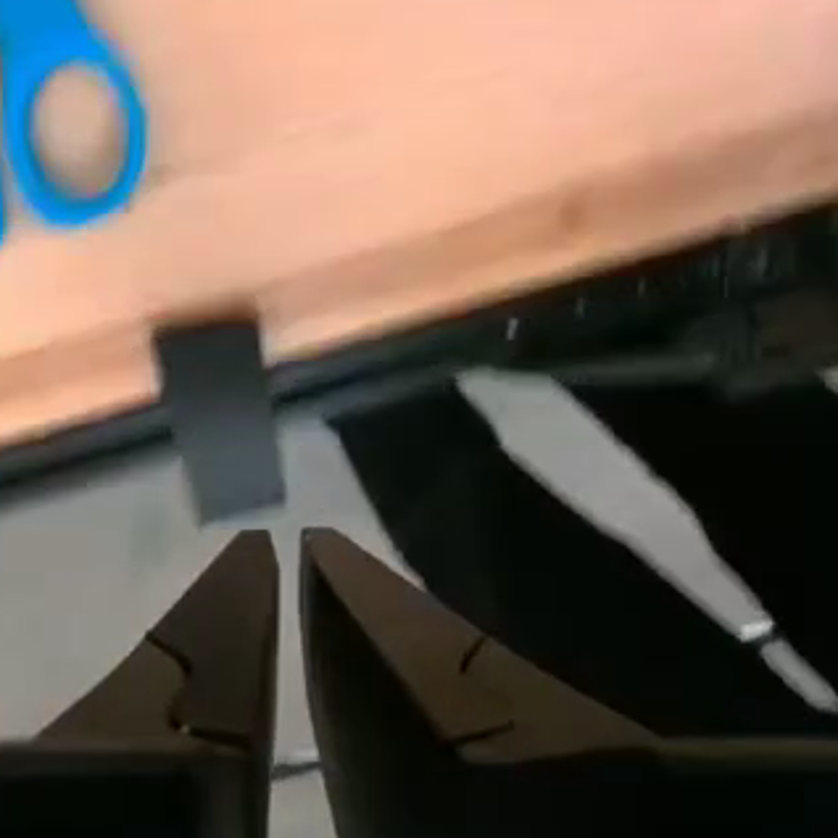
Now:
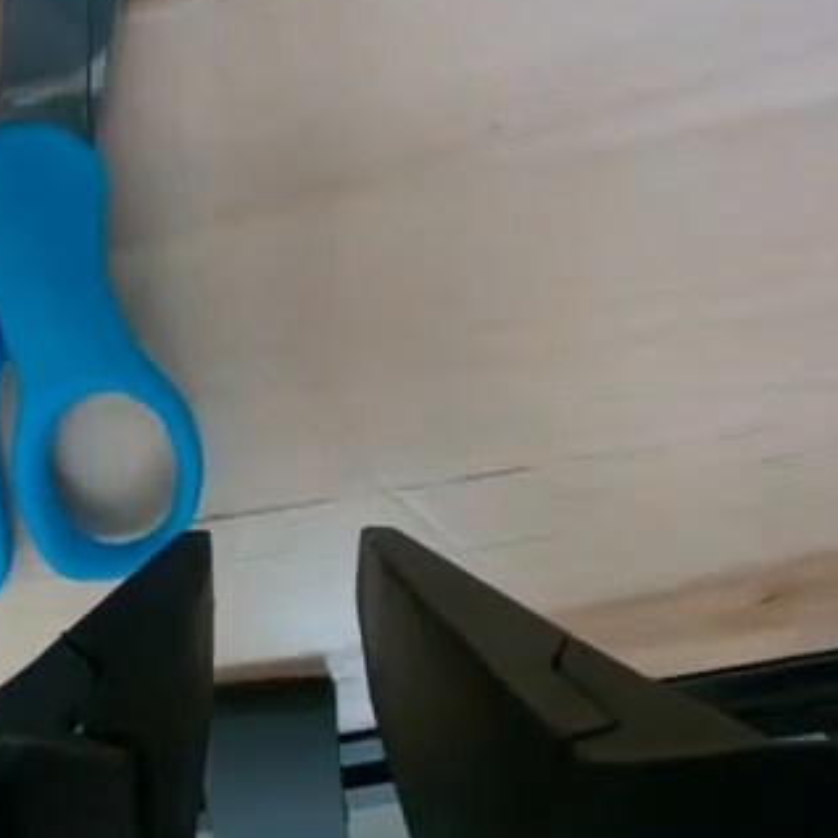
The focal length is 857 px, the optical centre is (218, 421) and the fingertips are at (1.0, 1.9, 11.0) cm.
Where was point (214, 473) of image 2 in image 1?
[153, 134]
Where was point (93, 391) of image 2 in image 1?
[59, 63]
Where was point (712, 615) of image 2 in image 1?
[532, 230]
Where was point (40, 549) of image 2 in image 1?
[27, 209]
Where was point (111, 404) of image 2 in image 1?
[73, 75]
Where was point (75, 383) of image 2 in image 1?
[46, 57]
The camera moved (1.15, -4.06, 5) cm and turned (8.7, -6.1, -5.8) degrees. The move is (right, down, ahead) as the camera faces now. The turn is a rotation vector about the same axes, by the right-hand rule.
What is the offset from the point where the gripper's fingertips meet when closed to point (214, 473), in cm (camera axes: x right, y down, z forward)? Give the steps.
In image 1: (153, 134)
Lens distortion: small
With the camera's turn undone = (153, 134) rotated by (-8.7, 6.1, 5.8) degrees = (267, 272)
Parallax in y = 272 - 473 = -201 px
Pixels from centre = 272 - 421 = -149 px
Depth = (focal length * move down - pixels from centre * move ahead) / parallax = (857 * (-4.06) - (-149) * 5) / (-201) = (-3479.42 - (-745)) / (-201) = -2734.42 / (-201) = 13.6 cm
Right of the camera = (x - centre x) * depth / focal length = (214 - 218) * 13.6 / 857 = -0.1 cm
Down from the camera = (y - centre y) * depth / focal length = (473 - 421) * 13.6 / 857 = 0.8 cm
From the fingertips = (right, down, depth) - fingertips = (-0.1, 0.8, 13.6) - (1.0, 1.9, 11.0) = (-1.1, -1.1, 2.6) cm
Between the fingers? no
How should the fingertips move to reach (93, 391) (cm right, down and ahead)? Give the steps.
In image 1: (59, 63)
Lens distortion: small
With the camera's turn undone = (59, 63) rotated by (-8.7, 6.1, 5.8) degrees = (186, 202)
Parallax in y = 202 - 391 = -189 px
Pixels from centre = 202 - 421 = -219 px
Depth = (focal length * move down - pixels from centre * move ahead) / parallax = (857 * (-4.06) - (-219) * 5) / (-189) = (-3479.42 - (-1095)) / (-189) = -2384.42 / (-189) = 12.6 cm
Right of the camera = (x - centre x) * depth / focal length = (93 - 218) * 12.6 / 857 = -1.8 cm
Down from the camera = (y - centre y) * depth / focal length = (391 - 421) * 12.6 / 857 = -0.4 cm
From the fingertips = (right, down, depth) - fingertips = (-1.8, -0.4, 12.6) - (1.0, 1.9, 11.0) = (-2.8, -2.3, 1.6) cm
Between the fingers? no
